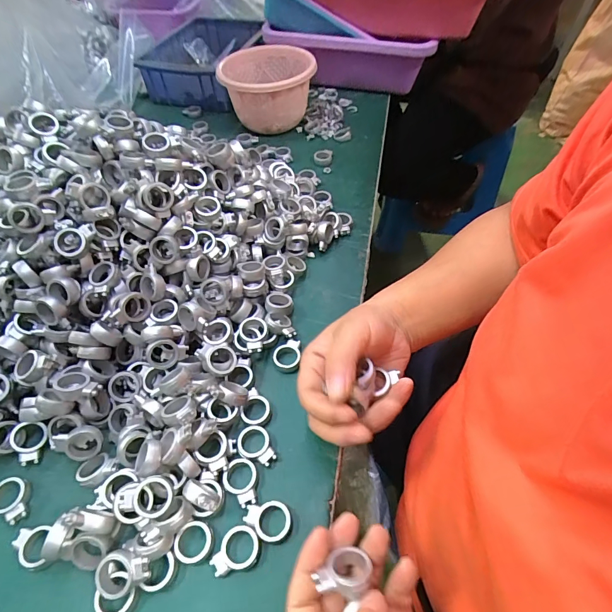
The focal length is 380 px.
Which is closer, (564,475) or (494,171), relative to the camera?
(564,475)

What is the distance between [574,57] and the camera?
4.468ft

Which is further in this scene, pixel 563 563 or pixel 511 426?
pixel 511 426

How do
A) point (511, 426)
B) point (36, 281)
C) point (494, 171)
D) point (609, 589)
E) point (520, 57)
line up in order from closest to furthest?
1. point (609, 589)
2. point (511, 426)
3. point (36, 281)
4. point (520, 57)
5. point (494, 171)

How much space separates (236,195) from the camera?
0.405 meters

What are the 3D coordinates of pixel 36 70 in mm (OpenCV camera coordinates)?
(-435, -380, 607)

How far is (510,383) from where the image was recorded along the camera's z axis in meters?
0.222

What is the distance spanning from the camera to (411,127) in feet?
2.889

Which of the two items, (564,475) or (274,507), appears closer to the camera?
(564,475)

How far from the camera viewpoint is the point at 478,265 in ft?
1.047

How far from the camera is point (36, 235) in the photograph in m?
0.340

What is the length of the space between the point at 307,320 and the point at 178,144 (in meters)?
0.220

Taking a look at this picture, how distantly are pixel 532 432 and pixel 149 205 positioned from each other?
0.345 m

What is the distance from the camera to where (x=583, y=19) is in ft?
4.742

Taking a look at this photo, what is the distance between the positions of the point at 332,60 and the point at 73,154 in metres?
0.447

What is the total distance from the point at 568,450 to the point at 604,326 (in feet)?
0.199

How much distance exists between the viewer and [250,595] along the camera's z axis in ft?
0.825

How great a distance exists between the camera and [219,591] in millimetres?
253

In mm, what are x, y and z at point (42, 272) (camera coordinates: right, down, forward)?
(-237, -30, 338)

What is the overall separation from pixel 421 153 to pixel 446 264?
710 millimetres

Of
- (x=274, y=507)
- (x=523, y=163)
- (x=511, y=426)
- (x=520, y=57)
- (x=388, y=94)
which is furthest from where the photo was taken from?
(x=523, y=163)

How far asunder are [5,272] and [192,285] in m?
0.162

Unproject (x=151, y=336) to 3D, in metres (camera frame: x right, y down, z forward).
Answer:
(-0.131, 0.026, 0.318)
